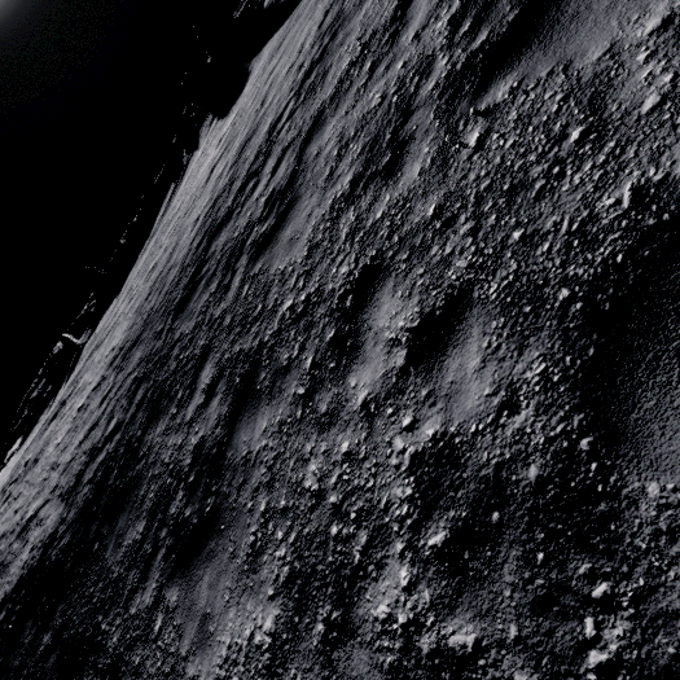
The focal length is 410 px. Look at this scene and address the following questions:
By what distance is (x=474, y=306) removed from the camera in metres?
2.48

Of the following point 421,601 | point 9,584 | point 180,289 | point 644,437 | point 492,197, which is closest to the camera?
point 644,437

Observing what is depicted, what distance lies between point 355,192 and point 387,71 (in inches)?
67.1

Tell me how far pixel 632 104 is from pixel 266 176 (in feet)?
21.9

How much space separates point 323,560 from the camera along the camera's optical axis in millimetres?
2954

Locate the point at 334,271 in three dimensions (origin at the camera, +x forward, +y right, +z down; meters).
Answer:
(4.09, -0.04, -0.70)

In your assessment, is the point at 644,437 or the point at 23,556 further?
the point at 23,556

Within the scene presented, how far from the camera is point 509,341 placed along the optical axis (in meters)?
2.21

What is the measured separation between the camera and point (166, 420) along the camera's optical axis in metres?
7.41

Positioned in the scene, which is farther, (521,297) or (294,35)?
(294,35)

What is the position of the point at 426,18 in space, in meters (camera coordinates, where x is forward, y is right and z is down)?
(4.30, 0.96, -3.55)

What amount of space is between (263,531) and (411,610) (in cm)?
180

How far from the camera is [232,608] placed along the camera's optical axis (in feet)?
12.3

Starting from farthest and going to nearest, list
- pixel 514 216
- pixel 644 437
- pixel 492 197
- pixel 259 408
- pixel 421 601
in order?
pixel 259 408
pixel 492 197
pixel 514 216
pixel 421 601
pixel 644 437

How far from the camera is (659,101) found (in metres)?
1.88

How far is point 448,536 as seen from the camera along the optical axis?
2.18 metres

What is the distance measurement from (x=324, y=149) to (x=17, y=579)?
14.4 metres

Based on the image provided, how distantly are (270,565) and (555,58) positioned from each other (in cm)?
422

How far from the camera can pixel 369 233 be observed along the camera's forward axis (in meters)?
3.75

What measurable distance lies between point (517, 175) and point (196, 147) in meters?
37.9

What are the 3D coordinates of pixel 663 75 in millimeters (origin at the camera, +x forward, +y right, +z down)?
(1894, 1595, -1303)

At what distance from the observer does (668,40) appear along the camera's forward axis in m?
1.92
